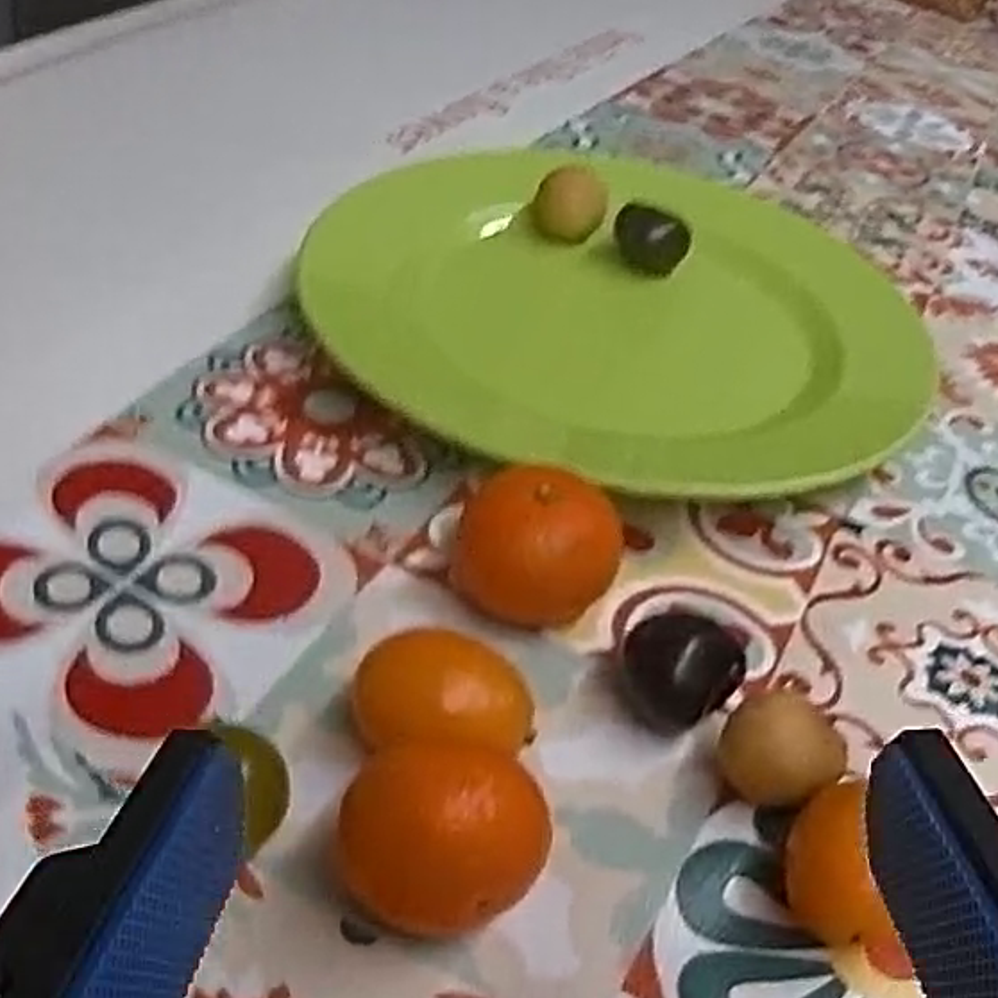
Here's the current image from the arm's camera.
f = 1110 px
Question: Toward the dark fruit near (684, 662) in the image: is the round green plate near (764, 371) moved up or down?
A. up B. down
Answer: B

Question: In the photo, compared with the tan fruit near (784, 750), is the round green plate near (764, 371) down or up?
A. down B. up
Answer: B

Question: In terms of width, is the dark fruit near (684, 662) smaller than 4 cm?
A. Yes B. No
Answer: A

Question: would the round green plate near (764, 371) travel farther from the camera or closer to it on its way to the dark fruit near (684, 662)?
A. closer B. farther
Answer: A

